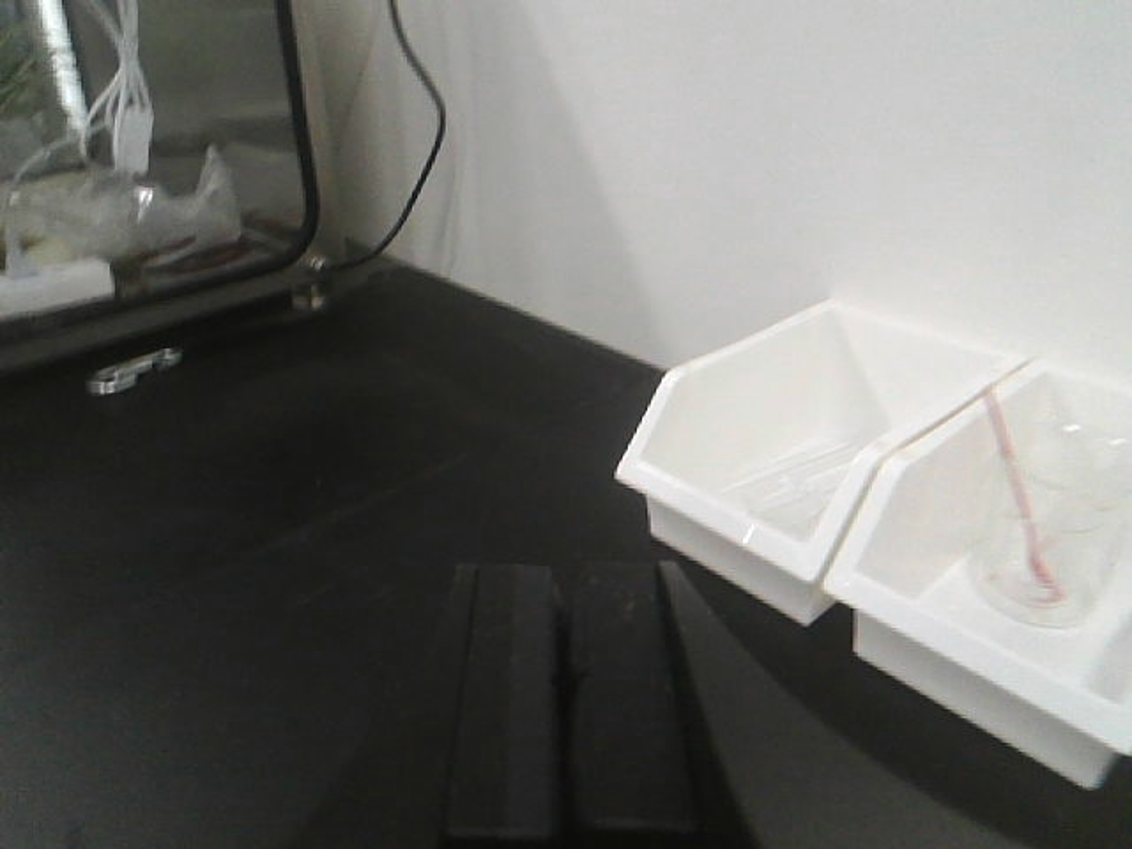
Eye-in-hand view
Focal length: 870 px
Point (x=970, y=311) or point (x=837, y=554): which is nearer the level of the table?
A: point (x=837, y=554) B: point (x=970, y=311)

A

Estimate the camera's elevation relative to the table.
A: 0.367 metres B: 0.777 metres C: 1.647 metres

A

